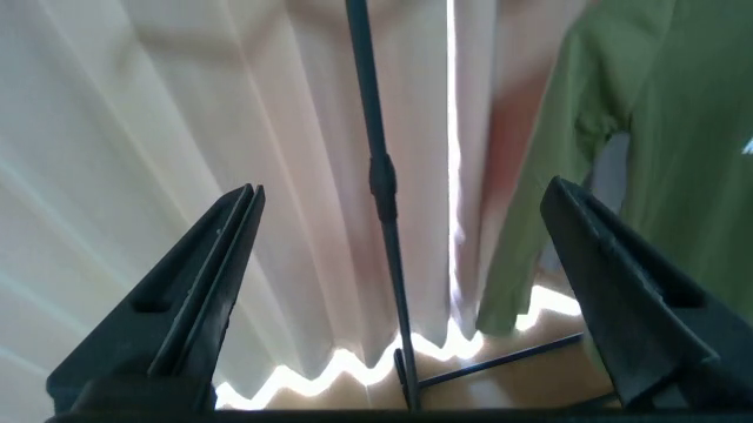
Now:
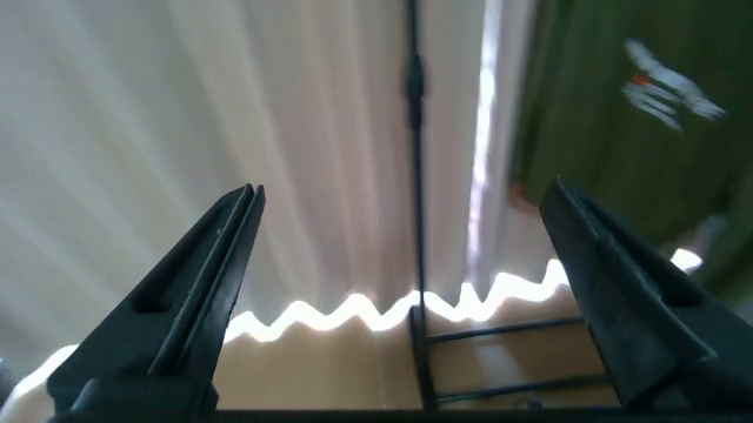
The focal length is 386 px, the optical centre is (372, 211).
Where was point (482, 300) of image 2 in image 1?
[469, 338]
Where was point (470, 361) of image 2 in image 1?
[462, 401]
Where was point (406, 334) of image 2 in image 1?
[397, 383]
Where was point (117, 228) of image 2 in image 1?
[71, 334]
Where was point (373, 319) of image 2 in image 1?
[362, 373]
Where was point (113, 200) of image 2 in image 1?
[62, 308]
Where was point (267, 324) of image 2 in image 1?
[249, 397]
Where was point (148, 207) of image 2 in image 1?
[104, 309]
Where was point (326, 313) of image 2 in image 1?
[312, 378]
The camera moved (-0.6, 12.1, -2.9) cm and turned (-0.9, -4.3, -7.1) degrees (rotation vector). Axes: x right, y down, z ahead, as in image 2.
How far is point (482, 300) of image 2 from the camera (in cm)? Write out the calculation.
Match in image 1: (469, 338)
Lens distortion: small
With the camera's turn undone = (469, 338) rotated by (0.9, 4.3, 7.1) degrees = (483, 347)
Disparity in y = 347 − 300 = 47 px
Pixels from centre = 347 − 211 = 136 px
Depth = (focal length × move down − pixels from centre × move ahead) / disparity = (386 × 12.1 − 136 × (-2.9)) / 47 = (4670.6 − (-394.4)) / 47 = 5065 / 47 = 107.8 cm
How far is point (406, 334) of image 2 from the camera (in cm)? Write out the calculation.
Match in image 1: (397, 383)
Lens distortion: small
With the camera's turn undone = (397, 383) rotated by (0.9, 4.3, 7.1) degrees = (405, 380)
Disparity in y = 380 − 334 = 46 px
Pixels from centre = 380 − 211 = 169 px
Depth = (focal length × move down − pixels from centre × move ahead) / disparity = (386 × 12.1 − 169 × (-2.9)) / 46 = (4670.6 − (-490.1)) / 46 = 5160.7 / 46 = 112.2 cm
